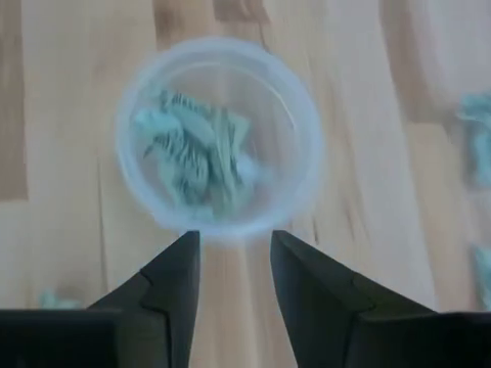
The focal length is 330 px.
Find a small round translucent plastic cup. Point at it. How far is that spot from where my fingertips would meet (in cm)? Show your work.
Where the fingertips would meet: pixel (237, 243), depth ≈ 10.9 cm
Small round translucent plastic cup: pixel (218, 70), depth ≈ 19.1 cm
Forward = object depth - fingertip depth = 19.1 - 10.9 = 8.2 cm
Right of the fingertips ≈ -0.3 cm
Down from the fingertips ≈ -8.5 cm
Distance = √(forward² + right² + down²) = √(8.2² + (-0.3)² + (-8.5)²) = 11.8 cm
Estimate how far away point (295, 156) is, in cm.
18.7
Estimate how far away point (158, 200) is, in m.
0.162
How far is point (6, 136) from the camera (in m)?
0.207
